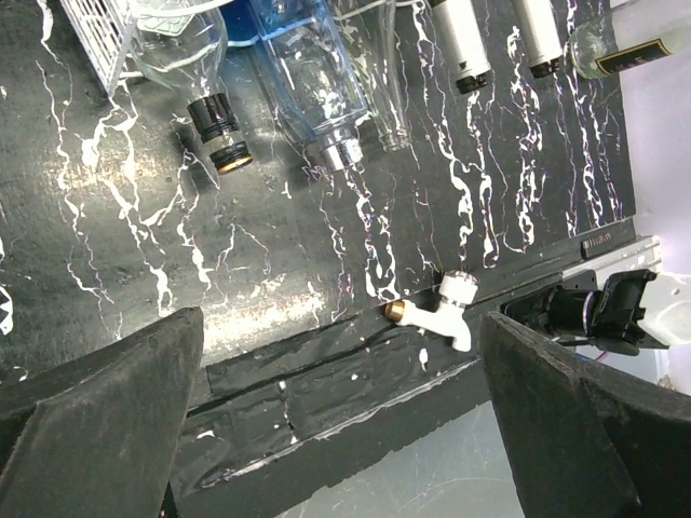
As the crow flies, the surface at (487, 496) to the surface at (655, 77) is 66 centimeters.
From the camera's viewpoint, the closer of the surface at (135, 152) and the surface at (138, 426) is the surface at (138, 426).
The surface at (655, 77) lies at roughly 71 centimeters from the camera.
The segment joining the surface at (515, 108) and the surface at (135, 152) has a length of 46 centimeters.
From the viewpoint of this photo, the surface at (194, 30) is 36 centimeters away.
